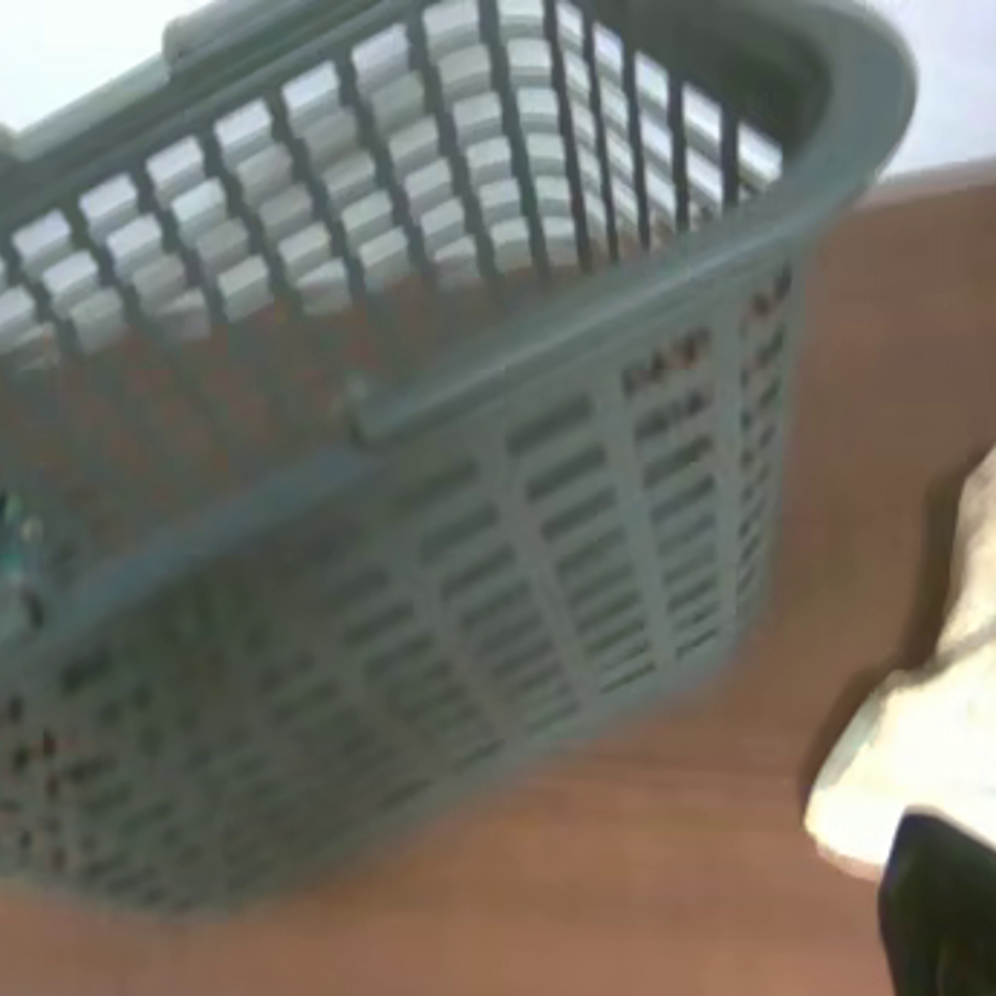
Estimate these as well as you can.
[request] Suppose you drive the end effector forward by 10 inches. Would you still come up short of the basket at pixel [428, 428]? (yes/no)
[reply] No
